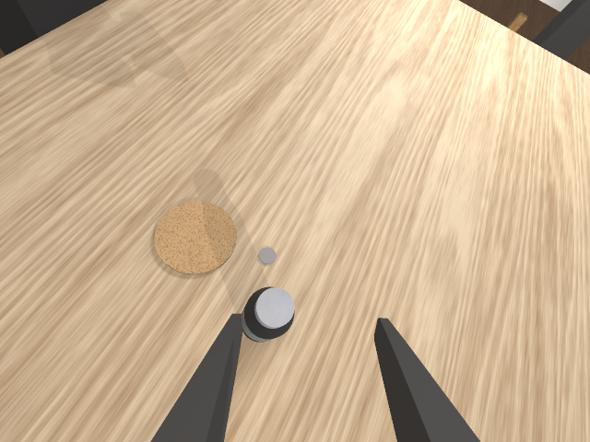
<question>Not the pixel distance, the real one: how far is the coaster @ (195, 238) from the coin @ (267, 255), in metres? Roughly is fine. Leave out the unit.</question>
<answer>0.08</answer>
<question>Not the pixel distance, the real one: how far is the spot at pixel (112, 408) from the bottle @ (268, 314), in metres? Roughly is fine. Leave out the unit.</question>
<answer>0.17</answer>
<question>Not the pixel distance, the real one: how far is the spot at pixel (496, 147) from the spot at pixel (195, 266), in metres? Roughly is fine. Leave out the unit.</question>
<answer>0.54</answer>
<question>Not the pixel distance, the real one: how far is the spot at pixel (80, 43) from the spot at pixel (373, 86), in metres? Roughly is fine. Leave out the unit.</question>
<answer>0.45</answer>
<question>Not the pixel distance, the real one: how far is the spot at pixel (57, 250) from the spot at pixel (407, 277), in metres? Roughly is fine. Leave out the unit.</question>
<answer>0.39</answer>
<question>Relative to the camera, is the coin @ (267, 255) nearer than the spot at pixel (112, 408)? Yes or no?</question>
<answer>No.</answer>
